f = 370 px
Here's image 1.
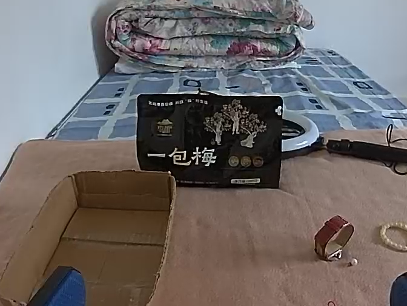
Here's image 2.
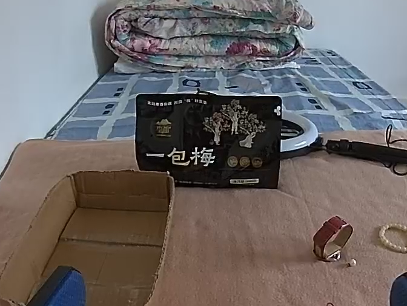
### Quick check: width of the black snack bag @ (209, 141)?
about 0.154 m

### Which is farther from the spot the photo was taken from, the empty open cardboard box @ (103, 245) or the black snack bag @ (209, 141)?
the black snack bag

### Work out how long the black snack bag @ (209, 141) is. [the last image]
about 0.236 m

